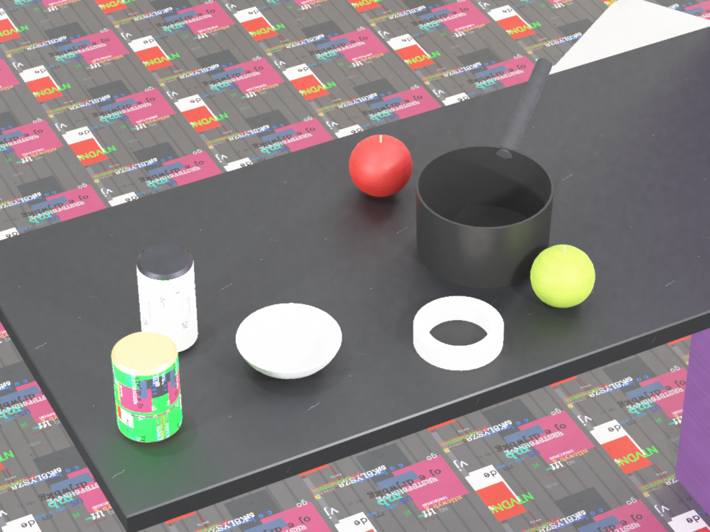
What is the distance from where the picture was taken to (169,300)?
270.5cm

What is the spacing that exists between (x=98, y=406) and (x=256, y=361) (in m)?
0.193

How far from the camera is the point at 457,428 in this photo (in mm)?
4003

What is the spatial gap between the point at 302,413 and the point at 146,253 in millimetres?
263

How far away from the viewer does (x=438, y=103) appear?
4753mm

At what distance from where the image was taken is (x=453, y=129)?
3.111 meters

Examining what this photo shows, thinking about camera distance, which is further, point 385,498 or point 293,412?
point 385,498

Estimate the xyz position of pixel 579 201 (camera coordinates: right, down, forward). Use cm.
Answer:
(28.8, -8.3, 298.9)

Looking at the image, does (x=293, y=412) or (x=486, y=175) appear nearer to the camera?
(x=293, y=412)

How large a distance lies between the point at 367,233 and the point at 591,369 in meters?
0.352

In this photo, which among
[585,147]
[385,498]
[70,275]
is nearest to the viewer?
[70,275]

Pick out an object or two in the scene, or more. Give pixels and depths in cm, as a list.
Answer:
- can (168, 293): 269.8 cm

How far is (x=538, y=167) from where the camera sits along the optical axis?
2.894 metres

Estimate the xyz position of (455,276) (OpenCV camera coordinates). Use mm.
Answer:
(123, 13, 2854)

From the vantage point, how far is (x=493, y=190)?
2.961 meters

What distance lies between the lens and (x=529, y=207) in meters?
2.944

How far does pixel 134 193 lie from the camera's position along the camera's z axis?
4522mm

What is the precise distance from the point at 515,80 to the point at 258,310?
2.139m
